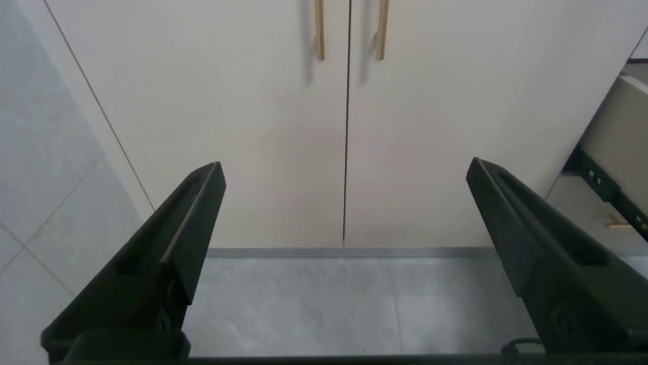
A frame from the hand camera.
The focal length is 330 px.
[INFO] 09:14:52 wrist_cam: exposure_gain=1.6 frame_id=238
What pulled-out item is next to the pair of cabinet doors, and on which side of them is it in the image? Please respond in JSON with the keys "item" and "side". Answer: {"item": "open drawer", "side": "right"}
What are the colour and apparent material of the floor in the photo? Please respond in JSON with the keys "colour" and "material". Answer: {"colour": "grey", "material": "tile"}
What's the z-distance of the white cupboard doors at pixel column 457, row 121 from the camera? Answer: 55.5cm
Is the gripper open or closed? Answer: The gripper is open.
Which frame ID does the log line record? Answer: 238
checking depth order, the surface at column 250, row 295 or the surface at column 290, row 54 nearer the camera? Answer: the surface at column 290, row 54
